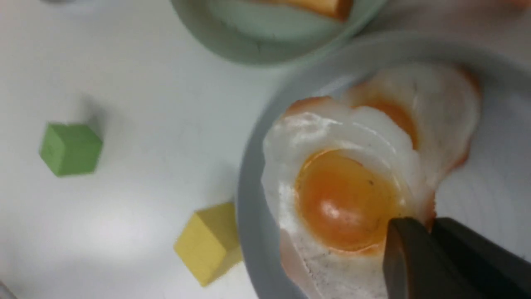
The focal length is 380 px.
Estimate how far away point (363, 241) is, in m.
0.127
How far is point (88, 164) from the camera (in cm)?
35.3
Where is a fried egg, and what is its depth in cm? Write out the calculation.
Location: (426, 94)
Edges: (386, 68), (469, 148)
Apparent size = √((469 - 386)² + (148 - 68)²) = 115 px
Real size ≈ 5.9 cm
Distance = focal length · real size / apparent size = 380 · 5.9 / 115 = 19.5 cm
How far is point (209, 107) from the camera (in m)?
0.292
